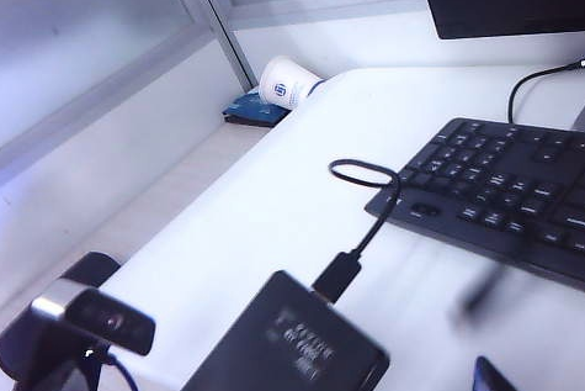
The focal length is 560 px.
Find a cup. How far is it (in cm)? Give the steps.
Location: (287, 84)
Opposite edges: (275, 104), (299, 66)
Size in pixels = sqrt((299 - 275)**2 + (104 - 66)**2) = 45 px
True size ~ 6.6 cm
Distance from the camera = focal length * true size / size in pixels = 560 * 6.6 / 45 = 82.1 cm
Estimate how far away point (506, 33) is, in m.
0.502
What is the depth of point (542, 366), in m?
0.323
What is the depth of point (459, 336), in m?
0.359
